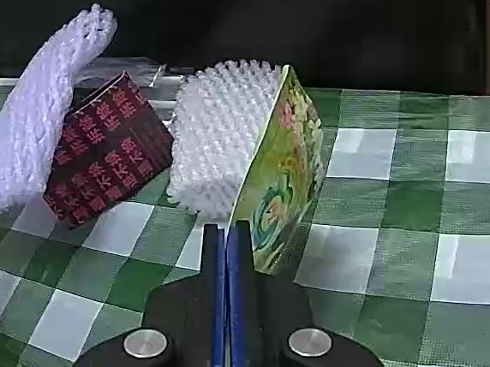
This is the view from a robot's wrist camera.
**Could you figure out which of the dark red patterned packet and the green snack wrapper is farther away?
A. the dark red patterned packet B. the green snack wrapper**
A.

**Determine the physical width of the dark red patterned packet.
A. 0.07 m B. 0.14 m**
A.

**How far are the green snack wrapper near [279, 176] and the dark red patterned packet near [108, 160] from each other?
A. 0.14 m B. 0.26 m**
A.

